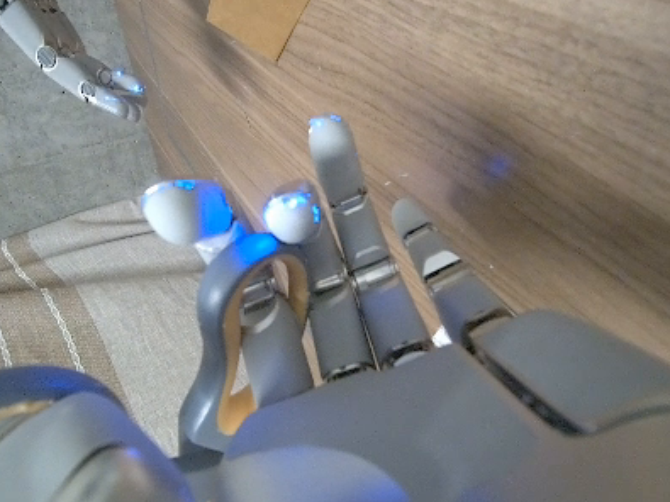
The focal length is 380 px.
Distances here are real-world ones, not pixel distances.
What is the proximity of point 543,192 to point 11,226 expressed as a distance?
1084 mm

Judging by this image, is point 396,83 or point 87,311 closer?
point 396,83

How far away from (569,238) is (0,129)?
0.996 m

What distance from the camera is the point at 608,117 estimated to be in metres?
0.151

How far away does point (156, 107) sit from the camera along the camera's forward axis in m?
0.746

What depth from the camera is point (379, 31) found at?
224mm

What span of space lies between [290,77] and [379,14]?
0.363ft

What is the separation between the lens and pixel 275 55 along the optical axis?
12.53 inches

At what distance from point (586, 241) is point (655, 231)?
23mm

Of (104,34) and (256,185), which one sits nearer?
(256,185)

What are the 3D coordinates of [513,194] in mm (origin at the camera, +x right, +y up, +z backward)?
(82, 24, -190)

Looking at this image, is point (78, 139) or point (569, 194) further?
point (78, 139)

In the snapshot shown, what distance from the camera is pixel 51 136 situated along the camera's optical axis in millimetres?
793

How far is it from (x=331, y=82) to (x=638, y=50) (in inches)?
6.89

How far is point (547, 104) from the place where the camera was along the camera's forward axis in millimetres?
166

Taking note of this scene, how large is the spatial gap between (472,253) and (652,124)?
9.3 cm

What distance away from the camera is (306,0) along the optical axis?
267 mm

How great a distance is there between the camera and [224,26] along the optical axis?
0.378 meters

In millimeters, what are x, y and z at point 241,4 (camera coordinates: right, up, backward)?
(-84, 198, -339)

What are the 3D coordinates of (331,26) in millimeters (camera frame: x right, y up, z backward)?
(-4, 133, -255)

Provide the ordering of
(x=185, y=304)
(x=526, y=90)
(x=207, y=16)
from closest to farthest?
1. (x=526, y=90)
2. (x=207, y=16)
3. (x=185, y=304)

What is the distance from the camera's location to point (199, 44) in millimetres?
455

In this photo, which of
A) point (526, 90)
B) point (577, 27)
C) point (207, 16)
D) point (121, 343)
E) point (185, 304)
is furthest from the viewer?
point (185, 304)
